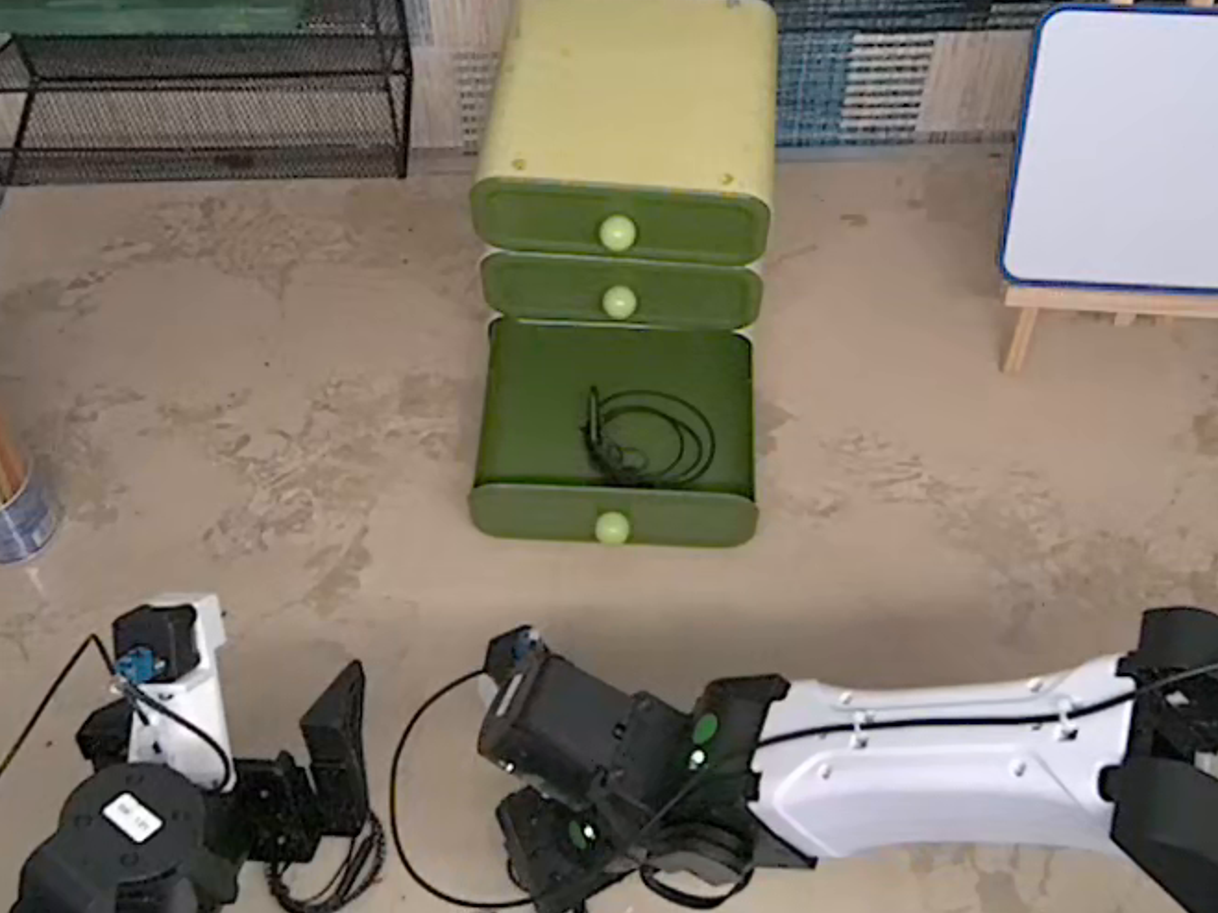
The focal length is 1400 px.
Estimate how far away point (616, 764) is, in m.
0.671
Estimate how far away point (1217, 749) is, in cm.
52.7
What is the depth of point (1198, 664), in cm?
49.6
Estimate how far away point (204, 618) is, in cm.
66.5
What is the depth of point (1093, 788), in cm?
49.1
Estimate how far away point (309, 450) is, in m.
1.047
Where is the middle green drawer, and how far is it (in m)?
(557, 285), 0.983 m
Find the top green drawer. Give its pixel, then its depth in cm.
(553, 220), 92.3 cm
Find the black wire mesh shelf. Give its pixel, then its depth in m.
(219, 23), 0.955 m
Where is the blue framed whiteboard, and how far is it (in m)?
(1180, 148), 0.986 m
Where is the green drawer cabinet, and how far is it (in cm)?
(620, 196), 92.5 cm
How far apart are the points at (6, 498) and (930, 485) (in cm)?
64.4
